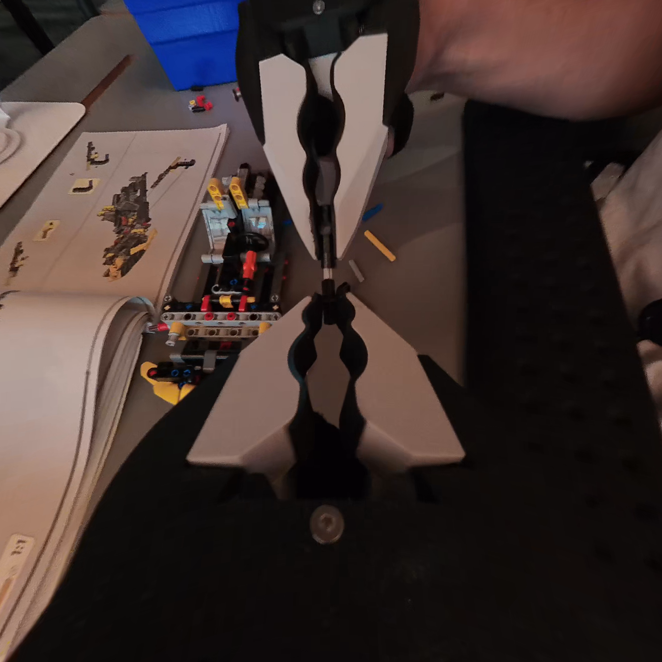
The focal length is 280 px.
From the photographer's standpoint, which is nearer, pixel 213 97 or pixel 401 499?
pixel 401 499

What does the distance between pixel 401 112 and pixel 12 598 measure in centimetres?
34.7

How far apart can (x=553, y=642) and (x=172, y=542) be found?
0.06 metres

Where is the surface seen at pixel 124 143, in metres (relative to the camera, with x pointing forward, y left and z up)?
(0.338, 0.251, 0.228)

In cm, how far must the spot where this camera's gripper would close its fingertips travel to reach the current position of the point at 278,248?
12.4

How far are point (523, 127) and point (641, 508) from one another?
1.036 feet

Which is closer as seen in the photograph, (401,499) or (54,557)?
(401,499)

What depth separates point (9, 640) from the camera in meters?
0.15

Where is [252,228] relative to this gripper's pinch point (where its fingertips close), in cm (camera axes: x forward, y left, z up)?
(7.6, 6.5, 7.0)

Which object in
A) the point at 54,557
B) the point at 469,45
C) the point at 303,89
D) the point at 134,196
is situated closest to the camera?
the point at 303,89

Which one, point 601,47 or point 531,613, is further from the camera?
point 601,47

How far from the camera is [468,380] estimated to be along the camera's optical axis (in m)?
0.19

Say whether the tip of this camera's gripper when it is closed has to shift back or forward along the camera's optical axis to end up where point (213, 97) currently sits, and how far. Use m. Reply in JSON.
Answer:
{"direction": "forward", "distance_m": 0.222}

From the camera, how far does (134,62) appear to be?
0.43 m

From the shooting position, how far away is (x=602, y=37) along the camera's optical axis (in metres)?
0.21

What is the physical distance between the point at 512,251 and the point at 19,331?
0.35 metres

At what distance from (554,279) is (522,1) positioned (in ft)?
0.67

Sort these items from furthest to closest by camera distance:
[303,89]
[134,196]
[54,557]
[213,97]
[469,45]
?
[213,97], [134,196], [469,45], [54,557], [303,89]

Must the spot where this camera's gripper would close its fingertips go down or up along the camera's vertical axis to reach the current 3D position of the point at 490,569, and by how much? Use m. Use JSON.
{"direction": "down", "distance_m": 0.053}

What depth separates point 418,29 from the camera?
126mm

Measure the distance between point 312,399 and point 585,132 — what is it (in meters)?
0.40

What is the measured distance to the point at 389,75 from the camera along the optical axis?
12.9 centimetres

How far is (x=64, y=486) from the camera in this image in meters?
0.18

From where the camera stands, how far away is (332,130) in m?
0.18

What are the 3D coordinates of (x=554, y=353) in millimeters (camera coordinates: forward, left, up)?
(173, -139, -14)

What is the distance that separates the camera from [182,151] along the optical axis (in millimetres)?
324

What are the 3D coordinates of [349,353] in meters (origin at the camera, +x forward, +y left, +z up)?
(0.105, -0.007, -0.009)
